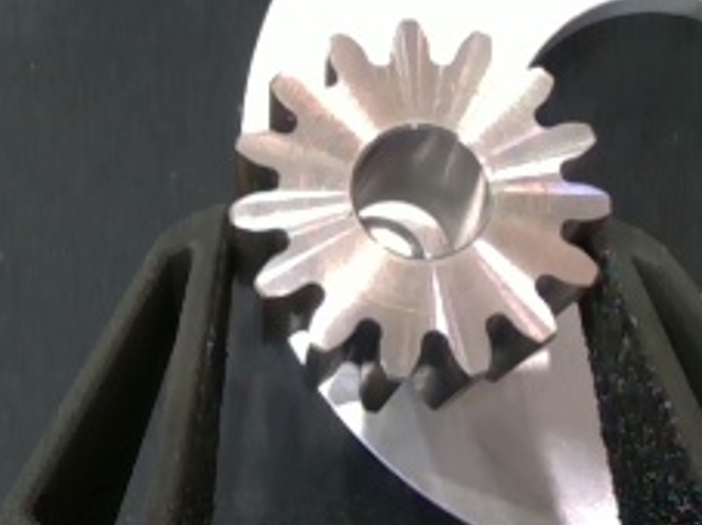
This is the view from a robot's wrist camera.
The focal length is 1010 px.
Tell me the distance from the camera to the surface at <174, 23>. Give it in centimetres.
Somewhere near 17.5 cm.

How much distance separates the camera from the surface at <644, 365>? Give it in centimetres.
About 9.8 cm from the camera.

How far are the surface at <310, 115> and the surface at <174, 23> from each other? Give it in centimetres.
Close to 7.1 cm.

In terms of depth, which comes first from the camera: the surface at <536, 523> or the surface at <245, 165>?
That would be the surface at <245, 165>.

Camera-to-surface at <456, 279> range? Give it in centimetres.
Close to 10.8 cm.

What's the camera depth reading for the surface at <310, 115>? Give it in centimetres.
11.4 cm.

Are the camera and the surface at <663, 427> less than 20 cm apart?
yes

